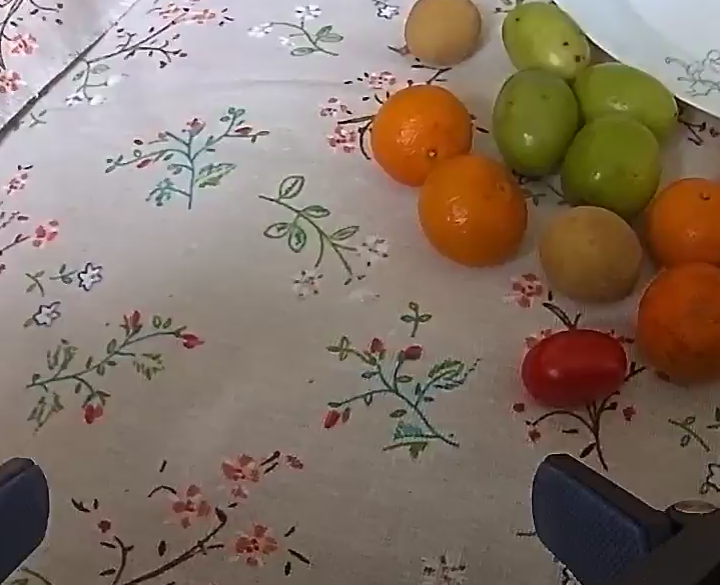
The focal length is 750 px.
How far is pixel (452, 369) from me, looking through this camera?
7.9 inches.
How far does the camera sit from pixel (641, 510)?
4.1 inches.
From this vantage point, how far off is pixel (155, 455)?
7.6 inches.
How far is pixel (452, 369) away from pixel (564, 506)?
3.2 inches.
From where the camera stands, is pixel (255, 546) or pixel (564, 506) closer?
Pixel (564, 506).
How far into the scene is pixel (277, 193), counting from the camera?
9.5 inches.
